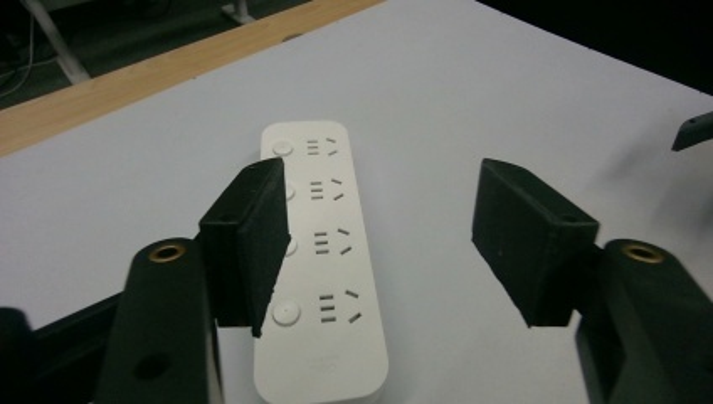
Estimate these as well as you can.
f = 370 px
> Is the camera more than 20 in away from the point at (389, 307)? Return JSON.
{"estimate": false}
> Is the camera more than 2 in away from the point at (609, 280)? Return JSON.
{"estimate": true}
> Is the camera more than 7 in away from the power strip at (325, 253)? Return JSON.
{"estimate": true}
